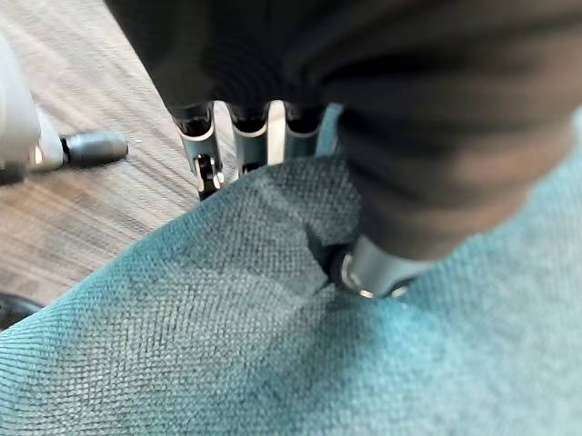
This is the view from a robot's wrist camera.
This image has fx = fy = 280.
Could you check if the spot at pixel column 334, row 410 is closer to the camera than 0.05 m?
no

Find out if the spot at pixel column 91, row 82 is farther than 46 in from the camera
no

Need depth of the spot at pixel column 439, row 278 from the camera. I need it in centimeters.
I'd say 9.9 cm.

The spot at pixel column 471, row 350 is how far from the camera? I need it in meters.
Looks like 0.093 m.

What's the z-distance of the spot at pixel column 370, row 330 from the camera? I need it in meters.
It's about 0.093 m away.

